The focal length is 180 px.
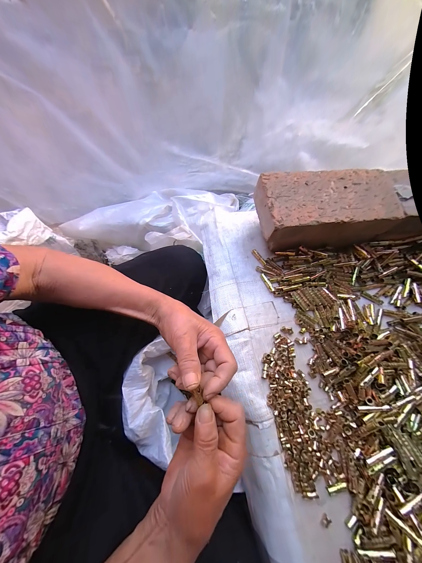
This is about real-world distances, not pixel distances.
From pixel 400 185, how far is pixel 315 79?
237 millimetres

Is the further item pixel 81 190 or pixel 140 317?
pixel 81 190

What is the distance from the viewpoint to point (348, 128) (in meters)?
0.36

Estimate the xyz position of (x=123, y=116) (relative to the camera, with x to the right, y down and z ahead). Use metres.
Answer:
(-0.158, -0.297, 0.331)

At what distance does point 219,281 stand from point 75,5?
36.5cm

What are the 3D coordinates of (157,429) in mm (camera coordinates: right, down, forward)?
(-100, 275, 342)

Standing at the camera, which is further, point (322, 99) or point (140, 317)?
point (322, 99)

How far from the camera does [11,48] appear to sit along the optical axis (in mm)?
240

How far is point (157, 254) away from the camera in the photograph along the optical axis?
0.38 metres

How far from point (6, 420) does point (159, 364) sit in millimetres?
267

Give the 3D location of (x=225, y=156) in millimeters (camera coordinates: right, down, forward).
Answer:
(34, -294, 431)

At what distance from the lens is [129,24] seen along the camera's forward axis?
231 mm

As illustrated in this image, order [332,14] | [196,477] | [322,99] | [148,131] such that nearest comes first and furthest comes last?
[196,477], [332,14], [322,99], [148,131]

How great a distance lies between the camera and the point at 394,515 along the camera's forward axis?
22.6 centimetres

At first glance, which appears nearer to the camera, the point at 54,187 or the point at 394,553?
the point at 394,553

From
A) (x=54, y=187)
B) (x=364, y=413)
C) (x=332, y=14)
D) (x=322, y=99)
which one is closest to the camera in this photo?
(x=332, y=14)

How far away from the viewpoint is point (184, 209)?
0.56 metres

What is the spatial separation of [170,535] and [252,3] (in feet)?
1.87

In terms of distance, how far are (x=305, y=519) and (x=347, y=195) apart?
18.73 inches

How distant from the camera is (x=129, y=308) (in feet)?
0.88

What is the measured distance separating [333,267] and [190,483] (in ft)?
1.32

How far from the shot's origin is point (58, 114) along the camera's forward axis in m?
0.32

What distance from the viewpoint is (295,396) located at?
0.923 feet
